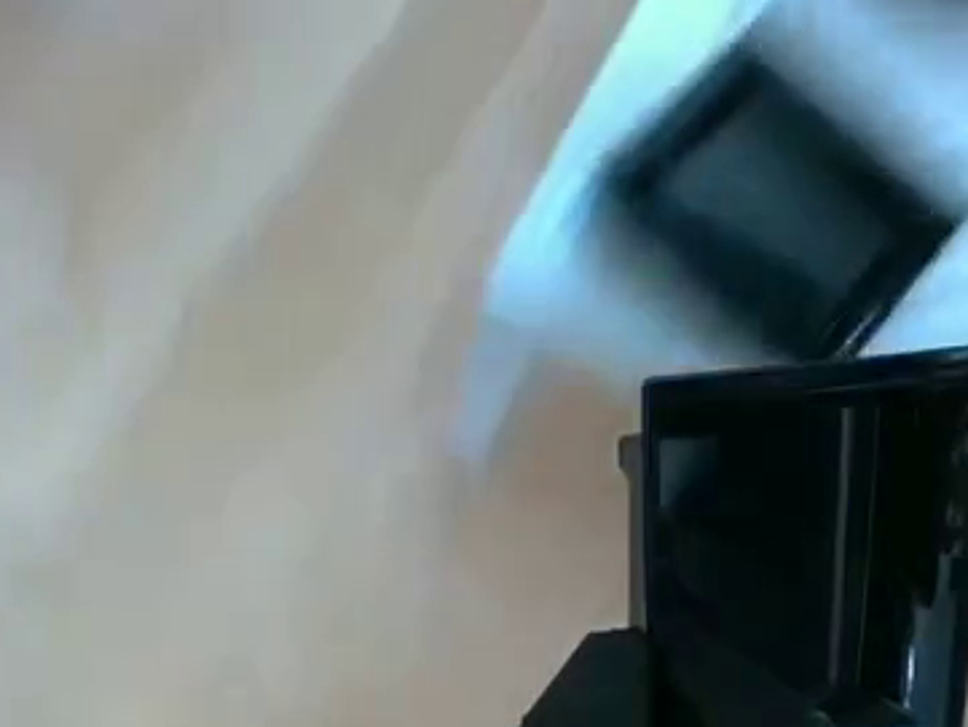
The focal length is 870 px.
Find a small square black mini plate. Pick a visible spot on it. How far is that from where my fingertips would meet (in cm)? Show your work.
Where the fingertips would meet: pixel (634, 643), depth ≈ 11.0 cm
Small square black mini plate: pixel (752, 186), depth ≈ 18.8 cm
Forward = object depth − fingertip depth = 18.8 − 11.0 = 7.8 cm
Right of the fingertips ≈ 3.3 cm
Down from the fingertips ≈ -8.5 cm
Distance = √(forward² + right² + down²) = √(7.8² + 3.3² + (-8.5)²) = 12.0 cm
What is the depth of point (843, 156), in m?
0.192
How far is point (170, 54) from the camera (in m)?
0.314
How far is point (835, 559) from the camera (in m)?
0.120
